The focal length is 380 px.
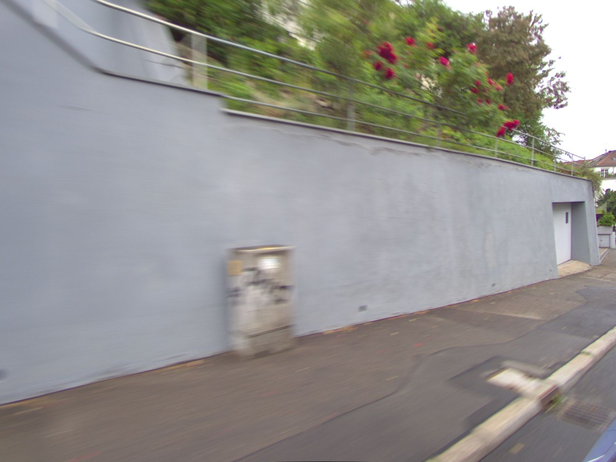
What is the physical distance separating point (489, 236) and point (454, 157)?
195 centimetres

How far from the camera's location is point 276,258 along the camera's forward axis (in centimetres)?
409

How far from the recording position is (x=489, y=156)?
814 centimetres

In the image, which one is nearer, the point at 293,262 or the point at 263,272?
the point at 263,272

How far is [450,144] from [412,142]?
205 centimetres

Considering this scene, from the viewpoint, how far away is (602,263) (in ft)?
48.6

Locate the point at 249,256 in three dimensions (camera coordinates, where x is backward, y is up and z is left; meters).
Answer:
(-3.89, -0.25, 0.59)

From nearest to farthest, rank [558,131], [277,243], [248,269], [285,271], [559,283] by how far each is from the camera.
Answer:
1. [248,269]
2. [285,271]
3. [277,243]
4. [559,283]
5. [558,131]

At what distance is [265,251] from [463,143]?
607 centimetres

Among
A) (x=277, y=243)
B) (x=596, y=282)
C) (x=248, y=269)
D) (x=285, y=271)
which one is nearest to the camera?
(x=248, y=269)

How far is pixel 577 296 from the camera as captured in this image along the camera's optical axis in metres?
7.65

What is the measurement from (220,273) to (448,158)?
16.2ft

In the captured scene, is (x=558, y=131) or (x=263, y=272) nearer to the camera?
(x=263, y=272)

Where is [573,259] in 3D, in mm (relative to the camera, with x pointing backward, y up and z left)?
(-14222, -1055, -10140)

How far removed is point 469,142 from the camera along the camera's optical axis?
906 cm

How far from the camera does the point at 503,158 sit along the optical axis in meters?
8.58

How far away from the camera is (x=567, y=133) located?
51.4 feet

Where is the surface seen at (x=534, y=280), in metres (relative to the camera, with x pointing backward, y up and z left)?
(-9.27, -1.18, -5.61)

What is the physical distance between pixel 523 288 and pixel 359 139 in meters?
5.65

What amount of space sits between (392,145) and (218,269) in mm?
3478

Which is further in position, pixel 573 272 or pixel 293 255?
pixel 573 272

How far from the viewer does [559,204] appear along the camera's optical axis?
1319 cm

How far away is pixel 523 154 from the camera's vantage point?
1048 cm
